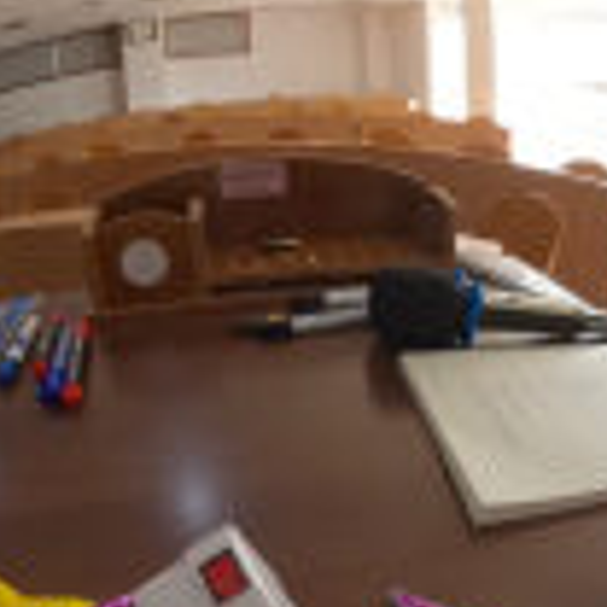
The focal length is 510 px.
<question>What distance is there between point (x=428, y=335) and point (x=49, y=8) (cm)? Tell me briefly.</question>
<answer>~563.7cm</answer>
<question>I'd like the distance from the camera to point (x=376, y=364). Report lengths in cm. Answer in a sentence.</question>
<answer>Point (x=376, y=364) sits about 42.0cm away.</answer>
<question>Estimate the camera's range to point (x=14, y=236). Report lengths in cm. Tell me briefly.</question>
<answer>About 190.6cm from the camera.</answer>
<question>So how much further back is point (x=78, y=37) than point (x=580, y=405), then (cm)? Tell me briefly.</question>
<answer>by 550.3cm</answer>
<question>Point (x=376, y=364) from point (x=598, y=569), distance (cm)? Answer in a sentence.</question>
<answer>My estimate is 24.6cm.</answer>
